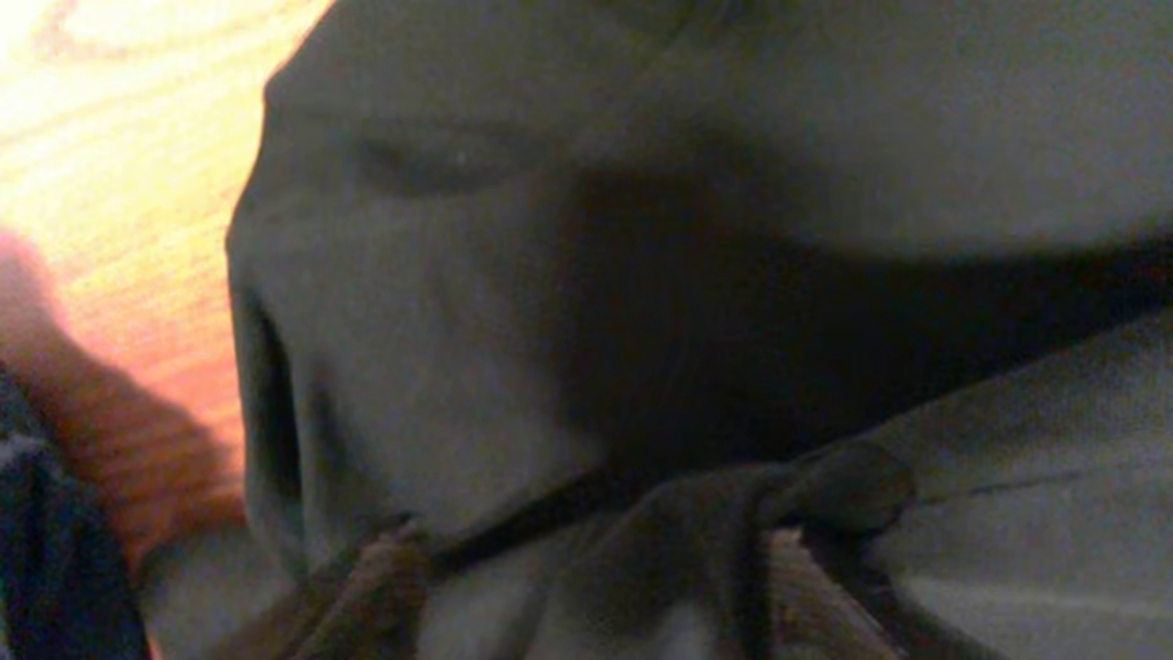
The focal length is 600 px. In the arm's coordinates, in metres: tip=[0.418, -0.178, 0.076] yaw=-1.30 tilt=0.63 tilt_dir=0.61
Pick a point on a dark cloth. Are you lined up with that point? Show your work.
Dark cloth: pixel (66, 596)
Going straight down, the gripper lands at: (653, 484)
Gap right in the picture ≈ -0.199 m
Gap up in the picture ≈ -0.043 m
Picture right, in the arm's axes = (cos(yaw), sin(yaw)) = (cos(-1.30), sin(-1.30)) = (0.267, -0.964)
Picture up, in the arm's axes = (-sin(yaw), cos(yaw)) = (0.964, 0.267)
Move = gap right * picture right + gap up * picture up = -0.199 * (0.267, -0.964) + (-0.043) * (0.964, 0.267) = (-0.095, 0.180) m
Goal = tip + move = (0.418, -0.178) + (-0.095, 0.180) = (0.323, 0.002) m
Distance to move = sqrt((-0.095)^2 + 0.180^2) = 0.204 m
Lined up (within 0.02 m)? 0.204 >= 0.02, so no
